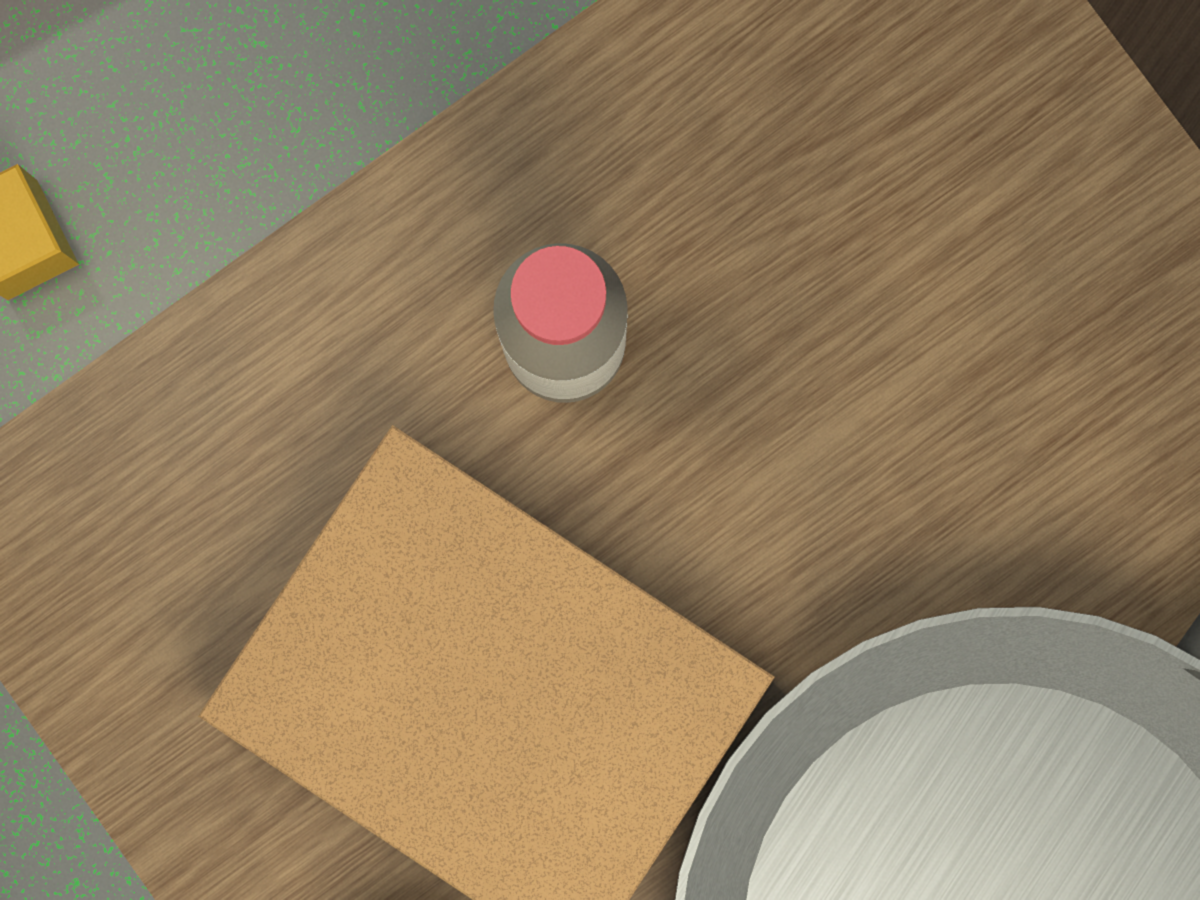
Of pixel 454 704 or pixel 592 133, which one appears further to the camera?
pixel 592 133

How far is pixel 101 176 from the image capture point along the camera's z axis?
968 millimetres

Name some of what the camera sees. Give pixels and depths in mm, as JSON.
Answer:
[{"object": "box", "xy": [484, 689], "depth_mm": 910}]

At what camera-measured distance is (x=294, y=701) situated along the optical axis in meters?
0.91

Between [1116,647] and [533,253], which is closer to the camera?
[533,253]

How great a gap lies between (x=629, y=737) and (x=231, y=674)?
0.14m

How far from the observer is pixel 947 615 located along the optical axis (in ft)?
2.99

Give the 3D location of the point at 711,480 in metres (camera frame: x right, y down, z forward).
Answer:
(0.041, 0.011, 0.959)

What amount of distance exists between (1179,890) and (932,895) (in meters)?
0.09

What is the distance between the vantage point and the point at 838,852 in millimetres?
945

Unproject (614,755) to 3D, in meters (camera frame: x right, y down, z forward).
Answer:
(0.005, 0.106, 0.909)

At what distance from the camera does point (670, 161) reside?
3.176ft

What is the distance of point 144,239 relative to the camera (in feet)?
3.17

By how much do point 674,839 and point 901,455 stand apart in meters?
0.16

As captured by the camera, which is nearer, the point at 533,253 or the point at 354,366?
the point at 533,253

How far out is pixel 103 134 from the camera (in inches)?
38.17

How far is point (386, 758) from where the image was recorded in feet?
2.98

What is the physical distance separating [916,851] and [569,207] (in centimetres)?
26.6
